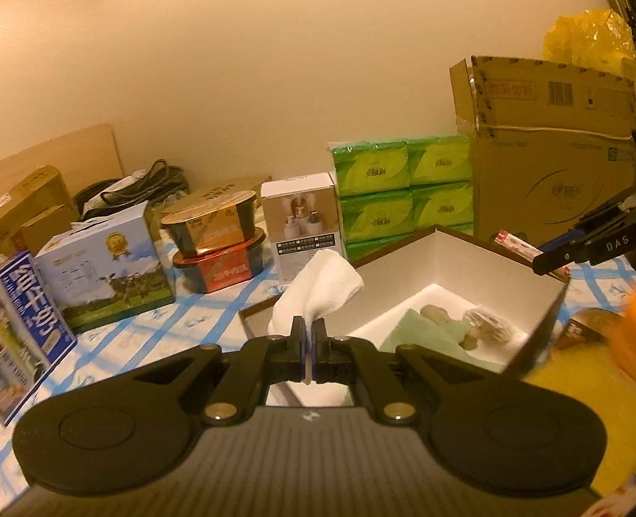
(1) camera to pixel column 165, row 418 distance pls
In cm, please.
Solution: ~5.4 cm
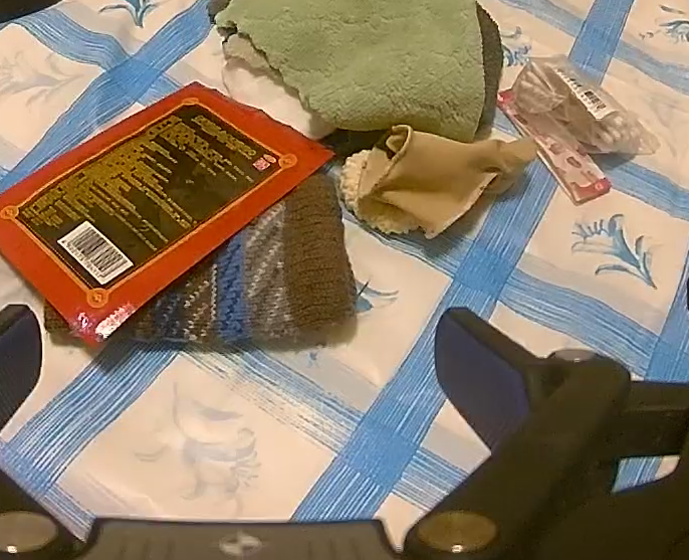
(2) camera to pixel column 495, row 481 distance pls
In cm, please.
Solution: ~7.5 cm
